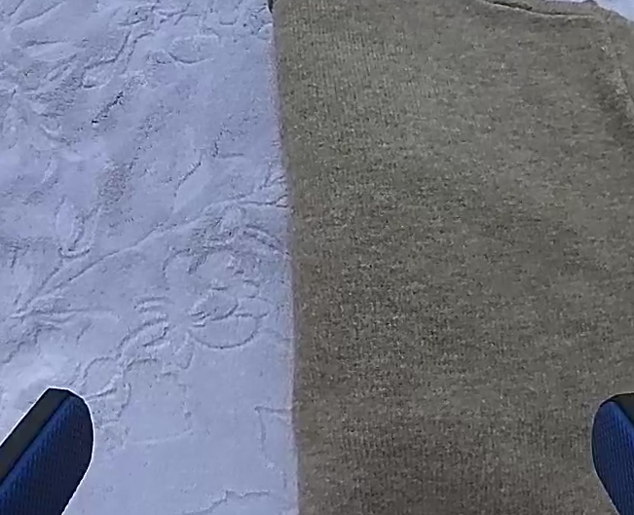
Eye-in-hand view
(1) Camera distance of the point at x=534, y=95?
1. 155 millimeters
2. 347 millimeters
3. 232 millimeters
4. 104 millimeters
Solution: 3
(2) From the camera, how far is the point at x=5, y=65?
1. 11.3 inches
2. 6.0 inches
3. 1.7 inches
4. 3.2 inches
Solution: 1
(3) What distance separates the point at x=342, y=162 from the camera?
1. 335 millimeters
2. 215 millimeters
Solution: 2
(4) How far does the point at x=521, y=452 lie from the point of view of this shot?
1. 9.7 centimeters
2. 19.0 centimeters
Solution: 2
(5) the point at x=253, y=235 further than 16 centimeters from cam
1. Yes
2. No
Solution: 1
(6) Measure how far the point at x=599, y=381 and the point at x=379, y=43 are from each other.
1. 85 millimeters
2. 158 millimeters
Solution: 2
